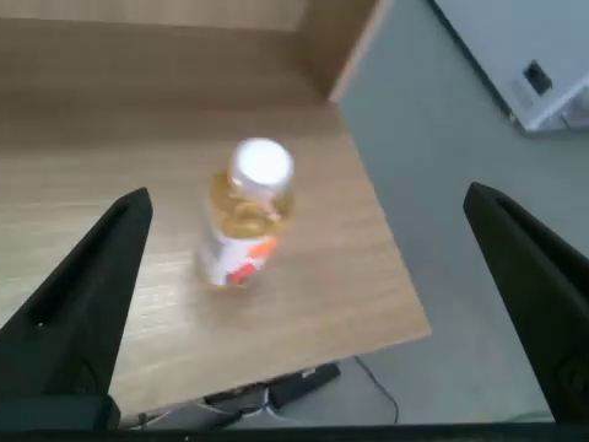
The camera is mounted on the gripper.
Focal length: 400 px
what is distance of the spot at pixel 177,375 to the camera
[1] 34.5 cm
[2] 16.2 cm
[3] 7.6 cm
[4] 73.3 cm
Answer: [1]
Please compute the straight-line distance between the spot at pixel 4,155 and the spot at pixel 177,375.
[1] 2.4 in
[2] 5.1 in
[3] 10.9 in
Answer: [3]
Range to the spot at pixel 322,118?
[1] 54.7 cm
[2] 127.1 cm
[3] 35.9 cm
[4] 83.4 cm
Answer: [1]
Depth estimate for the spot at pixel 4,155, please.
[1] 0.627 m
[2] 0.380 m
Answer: [2]
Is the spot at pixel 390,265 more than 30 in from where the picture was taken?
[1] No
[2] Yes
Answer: [1]
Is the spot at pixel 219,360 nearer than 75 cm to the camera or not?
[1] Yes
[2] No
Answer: [1]
